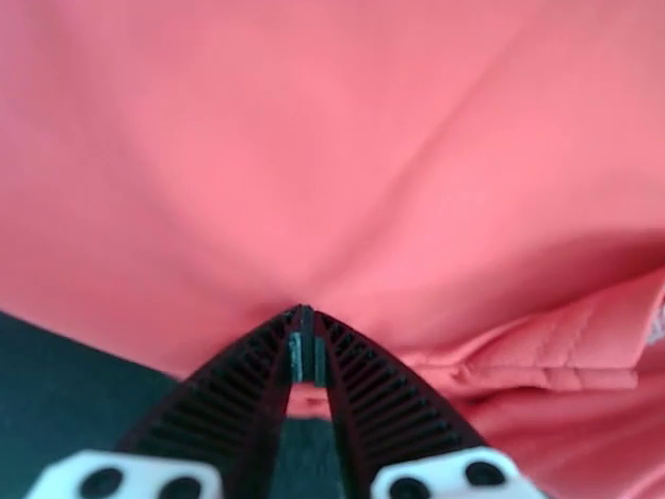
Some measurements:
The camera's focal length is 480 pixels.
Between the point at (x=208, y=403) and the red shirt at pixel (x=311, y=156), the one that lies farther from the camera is the red shirt at pixel (x=311, y=156).
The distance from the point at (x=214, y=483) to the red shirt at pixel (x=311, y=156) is 0.077 m.
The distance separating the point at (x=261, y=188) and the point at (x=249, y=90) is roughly 0.025 m.
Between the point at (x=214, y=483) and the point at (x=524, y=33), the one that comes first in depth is the point at (x=214, y=483).
